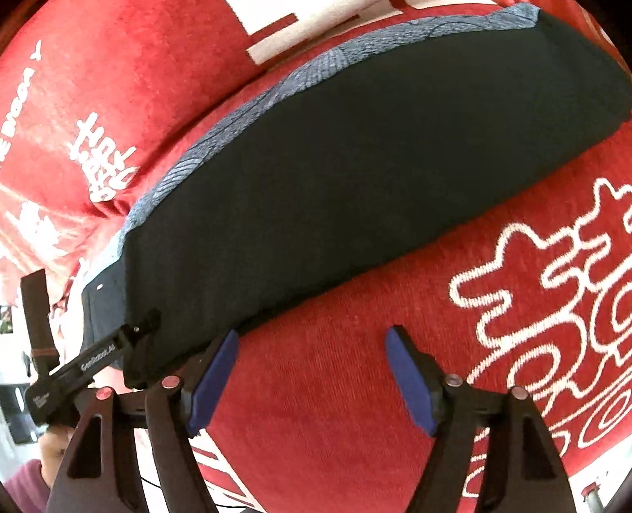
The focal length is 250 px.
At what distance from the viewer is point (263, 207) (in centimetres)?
16.2

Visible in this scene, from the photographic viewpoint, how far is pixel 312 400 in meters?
0.13

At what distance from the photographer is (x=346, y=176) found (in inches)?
5.48

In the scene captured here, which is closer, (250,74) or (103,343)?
(103,343)

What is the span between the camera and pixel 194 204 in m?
0.20

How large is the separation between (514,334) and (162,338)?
0.858 ft

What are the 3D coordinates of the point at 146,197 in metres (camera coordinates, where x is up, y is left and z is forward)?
(0.070, 0.195, 0.239)

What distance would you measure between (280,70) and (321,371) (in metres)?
0.26

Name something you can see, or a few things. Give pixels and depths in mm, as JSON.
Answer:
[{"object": "red blanket", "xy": [317, 396], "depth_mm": 125}, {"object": "pants", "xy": [358, 172], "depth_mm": 136}]

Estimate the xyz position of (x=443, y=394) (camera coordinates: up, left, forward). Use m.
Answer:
(-0.044, -0.041, 0.064)

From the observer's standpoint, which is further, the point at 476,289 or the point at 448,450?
the point at 476,289

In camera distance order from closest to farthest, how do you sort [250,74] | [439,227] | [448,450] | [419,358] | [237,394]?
1. [448,450]
2. [419,358]
3. [439,227]
4. [237,394]
5. [250,74]

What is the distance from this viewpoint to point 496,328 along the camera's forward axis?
90 millimetres

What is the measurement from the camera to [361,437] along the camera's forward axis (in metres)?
0.11

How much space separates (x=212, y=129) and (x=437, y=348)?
0.24 metres

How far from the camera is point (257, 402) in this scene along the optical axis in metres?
0.14

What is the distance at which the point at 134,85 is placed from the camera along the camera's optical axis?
0.17 meters

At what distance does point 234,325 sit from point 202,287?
0.148ft
